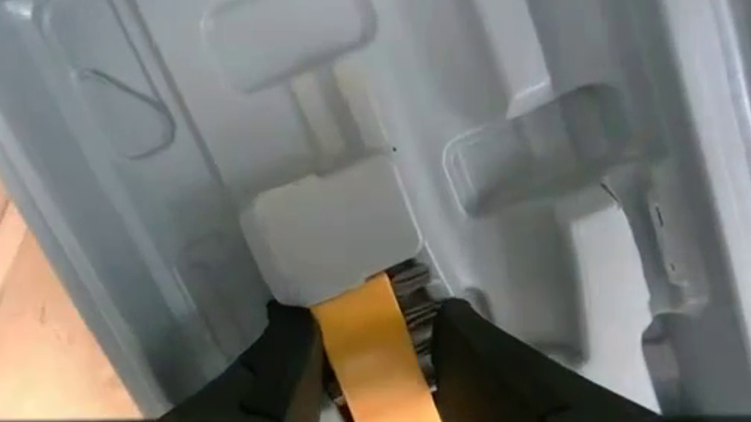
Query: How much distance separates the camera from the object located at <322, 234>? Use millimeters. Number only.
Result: 93
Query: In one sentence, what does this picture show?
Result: A gripper with black jaws and an orange strip is reaching into a grey moulded plastic tray or case with recesses, which rests on a light wooden surface.
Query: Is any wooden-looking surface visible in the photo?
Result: Yes, a wooden-looking surface is visible.
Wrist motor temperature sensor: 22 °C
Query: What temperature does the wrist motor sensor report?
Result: 22 °C
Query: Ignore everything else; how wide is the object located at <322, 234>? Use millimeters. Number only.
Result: 31
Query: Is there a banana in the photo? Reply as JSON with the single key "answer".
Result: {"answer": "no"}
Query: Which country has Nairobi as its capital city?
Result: Nairobi is the capital of Kenya.
